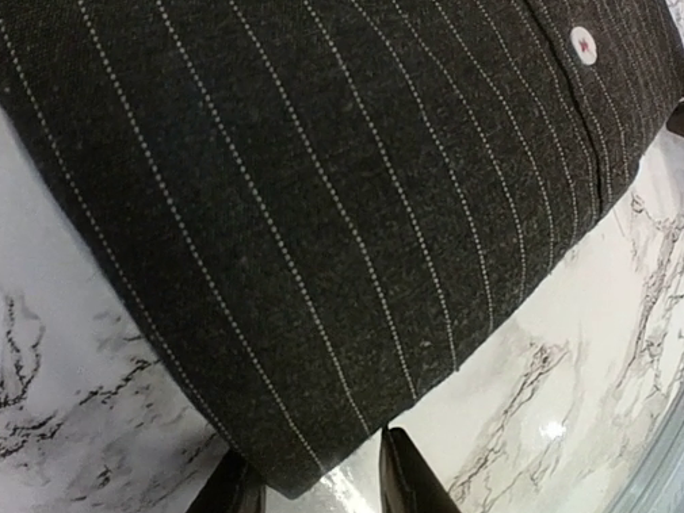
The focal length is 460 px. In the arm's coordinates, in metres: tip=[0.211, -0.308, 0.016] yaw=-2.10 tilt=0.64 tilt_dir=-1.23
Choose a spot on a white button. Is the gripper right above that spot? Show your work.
White button: pixel (583, 39)
Spot straight below the gripper: (322, 449)
Gap right in the picture ≈ 0.072 m
Gap up in the picture ≈ 0.100 m
Picture right, in the arm's axes = (cos(yaw), sin(yaw)) = (cos(-2.10), sin(-2.10)) = (-0.505, -0.863)
Picture up, in the arm's axes = (-sin(yaw), cos(yaw)) = (0.863, -0.505)
Move = gap right × picture right + gap up × picture up = 0.072 × (-0.505, -0.863) + 0.100 × (0.863, -0.505) = (0.050, -0.113) m
Target = tip + move = (0.211, -0.308) + (0.050, -0.113) = (0.261, -0.421) m
Distance to move = √(0.050² + (-0.113)²) = 0.124 m
Lined up (within 0.02 m)? 0.124 ≥ 0.02, so no
